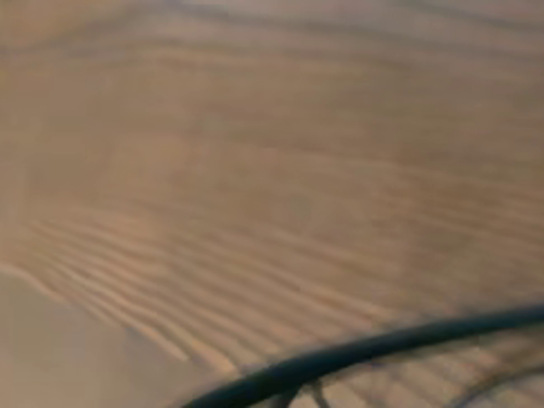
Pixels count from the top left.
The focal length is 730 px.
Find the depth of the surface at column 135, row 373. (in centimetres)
It's roughly 49.0 centimetres from the lens.

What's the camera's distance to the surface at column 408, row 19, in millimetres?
393 millimetres.

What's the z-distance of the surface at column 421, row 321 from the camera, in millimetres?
348 millimetres, roughly.

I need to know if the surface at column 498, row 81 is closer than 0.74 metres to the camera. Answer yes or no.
Yes

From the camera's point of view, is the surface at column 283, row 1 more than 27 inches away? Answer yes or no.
No

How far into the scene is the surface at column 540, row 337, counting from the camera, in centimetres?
30.8 centimetres, roughly.

